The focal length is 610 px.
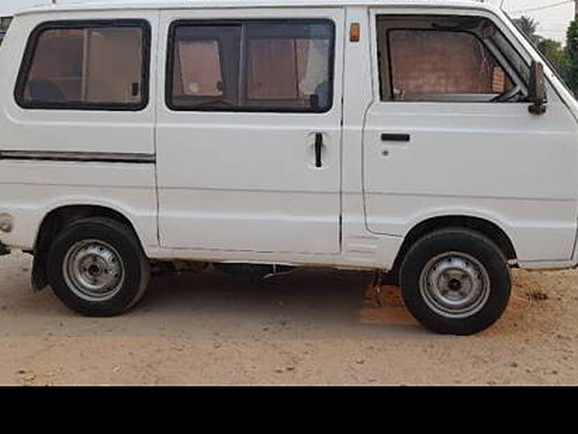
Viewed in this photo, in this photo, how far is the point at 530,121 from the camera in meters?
3.89

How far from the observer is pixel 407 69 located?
172 inches

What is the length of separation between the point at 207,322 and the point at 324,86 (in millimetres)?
1939

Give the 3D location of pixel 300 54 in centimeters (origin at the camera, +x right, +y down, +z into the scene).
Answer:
(8, -113, 419)

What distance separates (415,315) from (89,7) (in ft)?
10.5

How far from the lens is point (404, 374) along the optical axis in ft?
12.3

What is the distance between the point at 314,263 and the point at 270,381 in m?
0.96

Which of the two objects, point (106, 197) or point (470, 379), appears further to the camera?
point (106, 197)

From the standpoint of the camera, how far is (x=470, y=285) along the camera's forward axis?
4188mm

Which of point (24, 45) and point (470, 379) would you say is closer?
point (470, 379)

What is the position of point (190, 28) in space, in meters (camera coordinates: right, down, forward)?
(-0.70, -1.34, 4.36)

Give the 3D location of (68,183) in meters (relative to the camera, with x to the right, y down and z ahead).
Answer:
(-1.59, -0.25, 4.59)

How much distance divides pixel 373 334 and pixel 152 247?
172 cm

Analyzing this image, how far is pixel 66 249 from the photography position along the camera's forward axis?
4707 mm

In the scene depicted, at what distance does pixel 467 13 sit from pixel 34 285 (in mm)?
3743

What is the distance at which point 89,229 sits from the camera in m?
4.65

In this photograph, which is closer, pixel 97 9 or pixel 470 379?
pixel 470 379

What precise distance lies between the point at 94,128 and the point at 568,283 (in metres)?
4.07

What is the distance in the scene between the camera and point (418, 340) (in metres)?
4.21

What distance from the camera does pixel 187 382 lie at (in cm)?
378

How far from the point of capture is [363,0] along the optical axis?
412 centimetres
